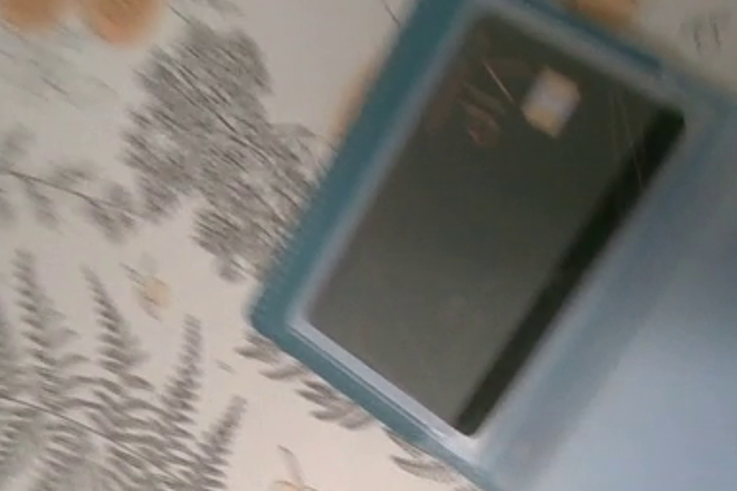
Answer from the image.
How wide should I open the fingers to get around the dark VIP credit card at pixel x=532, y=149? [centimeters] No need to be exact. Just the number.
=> 5
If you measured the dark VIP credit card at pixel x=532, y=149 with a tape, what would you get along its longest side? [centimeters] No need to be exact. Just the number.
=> 8
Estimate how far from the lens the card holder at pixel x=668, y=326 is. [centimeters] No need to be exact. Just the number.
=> 16
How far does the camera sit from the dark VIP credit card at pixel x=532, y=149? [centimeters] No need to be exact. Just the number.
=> 17
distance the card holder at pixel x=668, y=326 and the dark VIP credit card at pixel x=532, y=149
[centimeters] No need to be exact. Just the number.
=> 5
